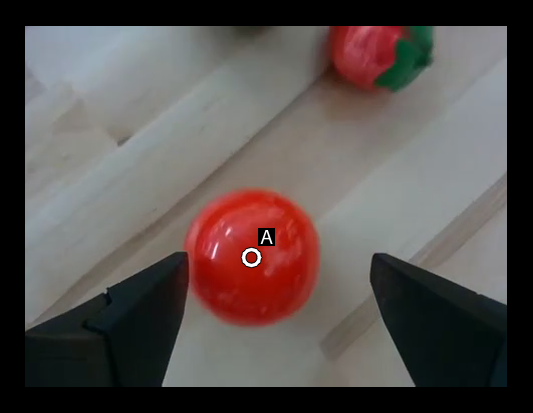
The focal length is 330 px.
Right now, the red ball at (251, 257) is 0.011m from the gripper tips.
